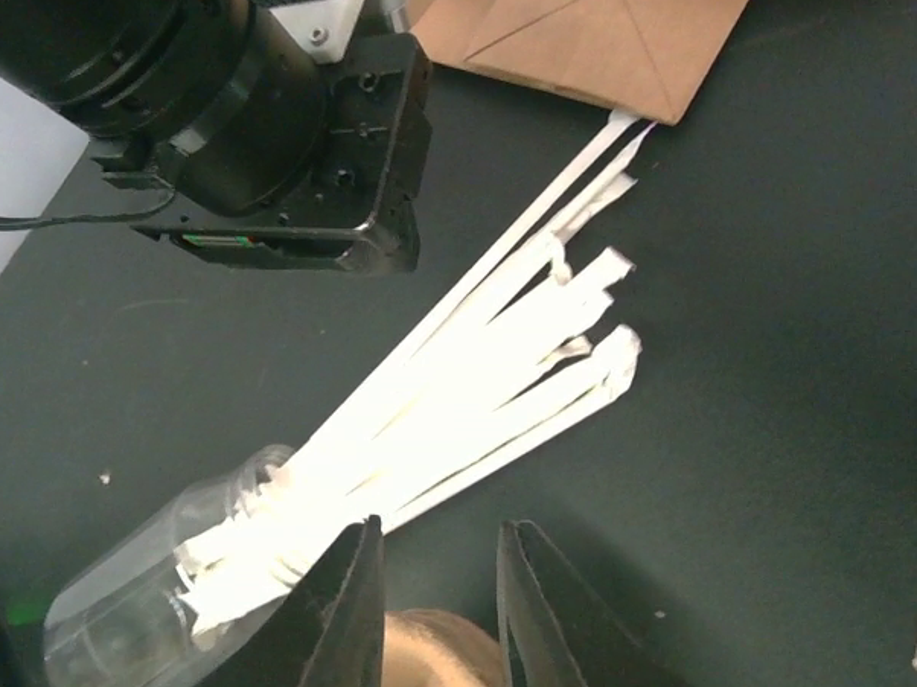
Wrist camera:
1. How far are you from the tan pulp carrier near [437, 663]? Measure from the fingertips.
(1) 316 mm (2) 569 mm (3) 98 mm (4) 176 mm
3
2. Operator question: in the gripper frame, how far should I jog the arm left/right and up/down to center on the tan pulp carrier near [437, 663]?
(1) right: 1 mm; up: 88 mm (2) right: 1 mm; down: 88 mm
2
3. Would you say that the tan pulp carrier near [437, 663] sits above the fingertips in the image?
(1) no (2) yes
1
